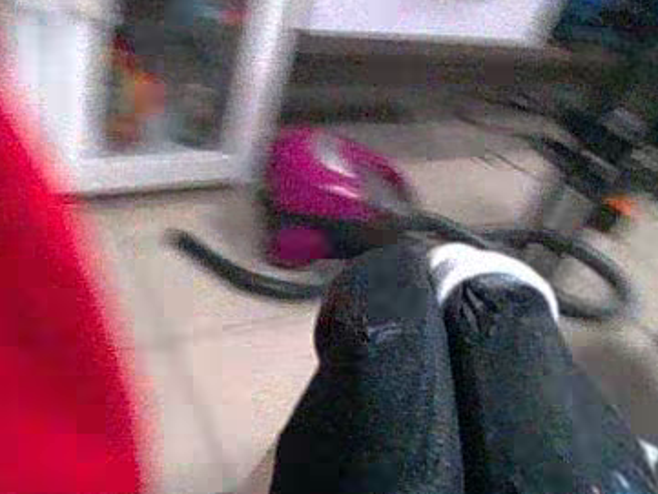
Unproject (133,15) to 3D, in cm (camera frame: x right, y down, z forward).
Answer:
(-27.7, -33.1, 107.4)

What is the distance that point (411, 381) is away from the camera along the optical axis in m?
0.066

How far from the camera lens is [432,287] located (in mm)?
81

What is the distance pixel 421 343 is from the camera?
7.0 cm

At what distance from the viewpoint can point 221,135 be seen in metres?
1.258

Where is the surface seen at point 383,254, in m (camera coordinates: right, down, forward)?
(0.006, 0.001, 0.086)

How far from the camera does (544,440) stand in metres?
0.062

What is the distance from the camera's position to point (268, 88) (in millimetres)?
1210

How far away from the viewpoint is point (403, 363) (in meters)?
0.067

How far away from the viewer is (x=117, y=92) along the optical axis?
1.140 m

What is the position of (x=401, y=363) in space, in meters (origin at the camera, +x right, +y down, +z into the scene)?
(0.007, 0.010, 0.067)

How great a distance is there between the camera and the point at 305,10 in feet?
3.764
